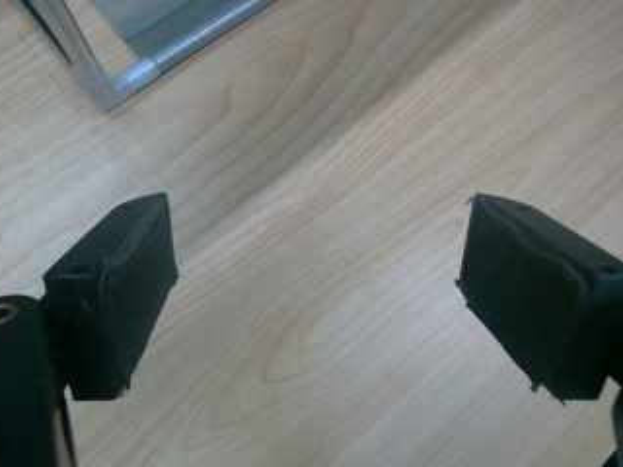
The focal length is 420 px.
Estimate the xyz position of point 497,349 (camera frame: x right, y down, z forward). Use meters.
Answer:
(0.089, 0.056, 0.207)

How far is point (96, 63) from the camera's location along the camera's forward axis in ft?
0.585

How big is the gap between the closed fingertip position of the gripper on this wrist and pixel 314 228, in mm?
96

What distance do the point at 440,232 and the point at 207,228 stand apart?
117 mm

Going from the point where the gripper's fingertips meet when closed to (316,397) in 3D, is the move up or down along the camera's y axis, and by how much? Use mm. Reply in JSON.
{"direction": "down", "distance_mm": 68}

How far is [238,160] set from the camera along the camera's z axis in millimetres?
212

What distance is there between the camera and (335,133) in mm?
222

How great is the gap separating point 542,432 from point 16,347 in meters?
0.219

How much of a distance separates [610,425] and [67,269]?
0.794 feet

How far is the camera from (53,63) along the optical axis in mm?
211

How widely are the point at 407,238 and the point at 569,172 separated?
10.1cm

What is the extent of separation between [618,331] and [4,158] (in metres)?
0.242

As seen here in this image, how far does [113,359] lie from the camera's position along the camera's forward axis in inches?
2.92

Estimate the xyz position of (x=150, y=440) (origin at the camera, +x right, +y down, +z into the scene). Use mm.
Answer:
(-69, 89, 176)

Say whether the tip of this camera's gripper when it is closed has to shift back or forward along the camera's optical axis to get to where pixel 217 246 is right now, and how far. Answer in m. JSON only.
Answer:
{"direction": "forward", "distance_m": 0.087}

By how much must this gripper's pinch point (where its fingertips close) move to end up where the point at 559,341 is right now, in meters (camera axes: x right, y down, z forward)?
(0.040, 0.013, -0.035)

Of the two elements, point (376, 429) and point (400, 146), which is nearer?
point (376, 429)

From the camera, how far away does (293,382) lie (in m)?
0.190

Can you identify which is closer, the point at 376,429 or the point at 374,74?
the point at 376,429

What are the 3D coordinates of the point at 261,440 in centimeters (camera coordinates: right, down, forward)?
(-2.2, 9.1, 18.3)

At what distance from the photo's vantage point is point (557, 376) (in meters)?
0.080

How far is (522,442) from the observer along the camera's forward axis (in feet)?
0.650

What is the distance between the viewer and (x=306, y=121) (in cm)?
22.2

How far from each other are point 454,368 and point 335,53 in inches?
6.89

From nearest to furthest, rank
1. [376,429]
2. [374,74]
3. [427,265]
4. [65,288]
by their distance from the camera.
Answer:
[65,288] < [376,429] < [427,265] < [374,74]

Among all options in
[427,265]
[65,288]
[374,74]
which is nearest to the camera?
[65,288]
